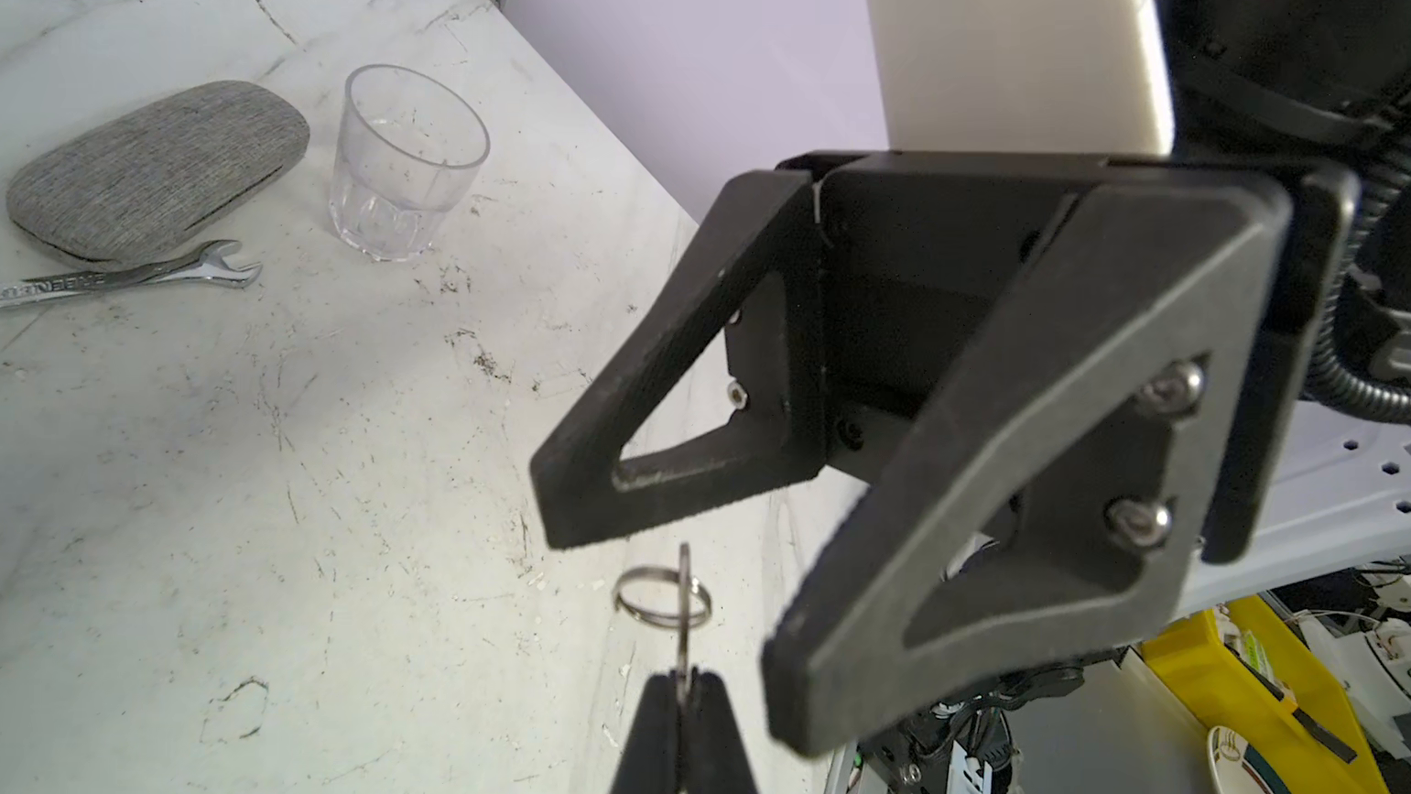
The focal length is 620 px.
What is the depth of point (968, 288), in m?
0.114
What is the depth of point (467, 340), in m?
0.415
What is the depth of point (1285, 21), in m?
0.127
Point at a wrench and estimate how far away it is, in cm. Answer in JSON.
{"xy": [205, 264], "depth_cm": 33.6}
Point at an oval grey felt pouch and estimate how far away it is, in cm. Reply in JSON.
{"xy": [120, 195], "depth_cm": 29.7}
